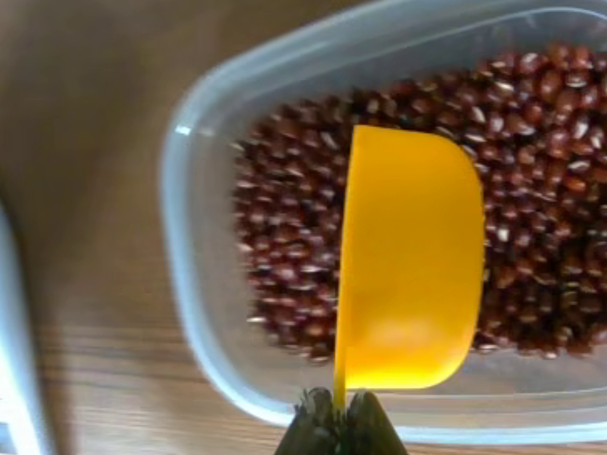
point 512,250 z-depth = 6.7 in
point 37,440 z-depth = 13.5 in
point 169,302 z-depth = 11.6 in
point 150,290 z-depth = 11.8 in
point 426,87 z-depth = 6.6 in
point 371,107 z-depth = 6.9 in
